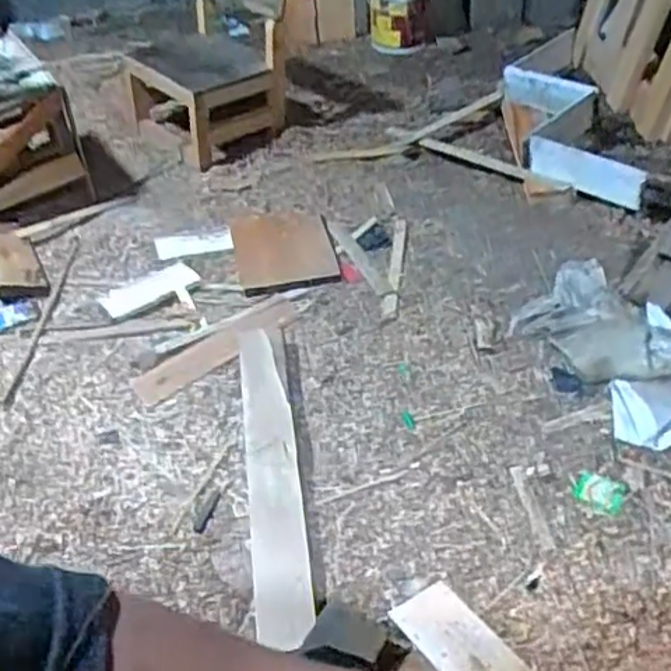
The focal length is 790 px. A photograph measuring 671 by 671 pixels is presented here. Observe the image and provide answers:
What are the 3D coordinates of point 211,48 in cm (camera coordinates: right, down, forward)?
(-34.5, -80.0, 219.8)

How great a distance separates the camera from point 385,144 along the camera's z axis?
2.091m

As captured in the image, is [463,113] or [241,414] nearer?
[241,414]

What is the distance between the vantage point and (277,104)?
6.654 ft

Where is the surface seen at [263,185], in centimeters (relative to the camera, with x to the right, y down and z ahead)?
(-18.1, -37.7, 197.8)

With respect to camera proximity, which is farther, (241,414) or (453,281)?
(453,281)

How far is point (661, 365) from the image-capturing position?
1316mm

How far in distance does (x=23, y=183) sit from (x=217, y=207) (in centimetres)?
44.8

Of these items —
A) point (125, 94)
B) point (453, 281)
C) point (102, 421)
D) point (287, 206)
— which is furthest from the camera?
point (125, 94)

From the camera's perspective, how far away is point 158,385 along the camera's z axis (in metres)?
1.405

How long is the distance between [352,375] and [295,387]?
10.5cm

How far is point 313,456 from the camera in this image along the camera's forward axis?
126.8 cm

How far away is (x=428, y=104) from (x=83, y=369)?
1.352 metres

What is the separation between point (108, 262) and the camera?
1.723 meters

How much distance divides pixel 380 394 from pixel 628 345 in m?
0.430

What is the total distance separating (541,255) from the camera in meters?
1.664

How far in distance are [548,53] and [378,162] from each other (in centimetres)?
78.2

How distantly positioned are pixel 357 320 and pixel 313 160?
2.507 feet

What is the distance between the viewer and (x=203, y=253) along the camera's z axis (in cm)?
172.4

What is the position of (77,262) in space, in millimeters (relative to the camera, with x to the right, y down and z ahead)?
(-568, -161, 1725)

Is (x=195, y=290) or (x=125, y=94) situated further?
(x=125, y=94)

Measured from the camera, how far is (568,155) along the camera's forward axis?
1822 mm

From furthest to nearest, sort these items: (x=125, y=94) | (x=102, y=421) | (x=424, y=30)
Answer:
1. (x=424, y=30)
2. (x=125, y=94)
3. (x=102, y=421)
